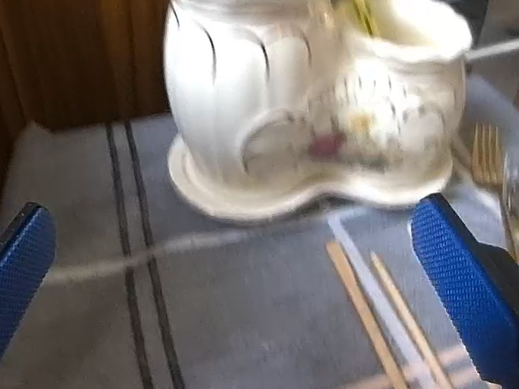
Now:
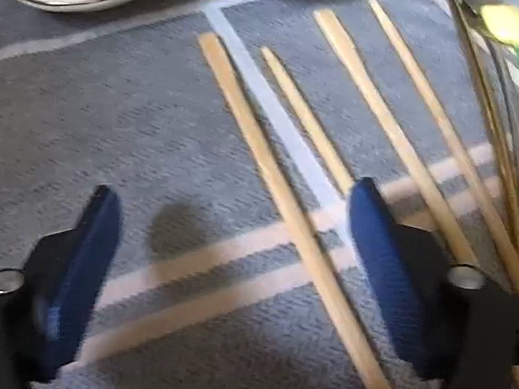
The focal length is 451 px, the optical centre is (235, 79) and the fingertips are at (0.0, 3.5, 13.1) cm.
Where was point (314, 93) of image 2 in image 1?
[406, 287]
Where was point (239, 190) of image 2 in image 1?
[358, 354]
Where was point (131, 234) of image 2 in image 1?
[288, 382]
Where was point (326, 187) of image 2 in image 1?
[413, 353]
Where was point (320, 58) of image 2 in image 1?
[410, 261]
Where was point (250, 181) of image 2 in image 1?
[365, 348]
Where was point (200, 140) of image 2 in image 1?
[331, 320]
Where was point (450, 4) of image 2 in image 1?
[501, 211]
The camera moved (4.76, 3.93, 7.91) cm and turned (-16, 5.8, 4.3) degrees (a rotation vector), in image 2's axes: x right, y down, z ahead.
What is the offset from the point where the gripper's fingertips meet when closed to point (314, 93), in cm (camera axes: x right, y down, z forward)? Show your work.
Match in image 1: (406, 287)
Lens distortion: too large to triangulate
Depth ~ 17.6 cm
Right of the camera = (x - centre x) * depth / focal length = (314 - 235) * 17.6 / 451 = 3.1 cm
Down from the camera = (y - centre y) * depth / focal length = (93 - 79) * 17.6 / 451 = 0.5 cm
Offset = (right, down, depth) - fingertips = (3.1, 0.5, 17.6) - (0.0, 3.5, 13.1) = (3.1, -3.0, 4.5) cm
Between the fingers? no
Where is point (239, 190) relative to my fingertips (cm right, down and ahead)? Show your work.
Match in image 1: (358, 354)
Lens distortion: too large to triangulate
Depth ~ 14.8 cm
Right of the camera = (x - centre x) * depth / focal length = (239 - 235) * 14.8 / 451 = 0.1 cm
Down from the camera = (y - centre y) * depth / focal length = (190 - 79) * 14.8 / 451 = 3.6 cm
Offset = (right, down, depth) - fingertips = (0.1, 3.6, 14.8) - (0.0, 3.5, 13.1) = (0.1, 0.1, 1.7) cm
Between the fingers? no
